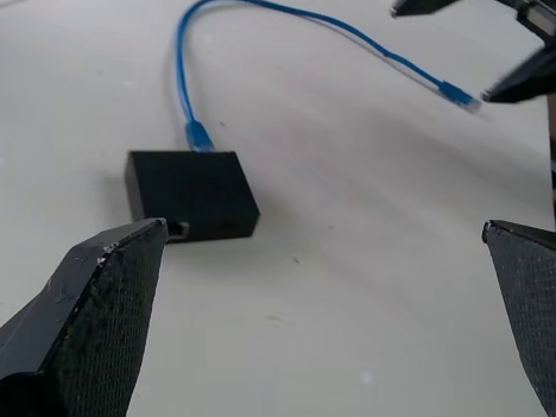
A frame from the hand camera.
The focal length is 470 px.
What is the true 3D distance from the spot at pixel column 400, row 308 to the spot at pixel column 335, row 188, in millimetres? 76 millimetres
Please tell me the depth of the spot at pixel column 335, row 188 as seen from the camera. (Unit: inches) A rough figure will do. 10 inches
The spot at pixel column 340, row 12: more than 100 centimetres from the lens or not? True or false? false
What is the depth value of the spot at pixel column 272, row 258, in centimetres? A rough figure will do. 21 centimetres
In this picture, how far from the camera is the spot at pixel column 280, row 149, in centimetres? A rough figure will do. 26 centimetres
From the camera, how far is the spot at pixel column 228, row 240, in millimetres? 210 millimetres
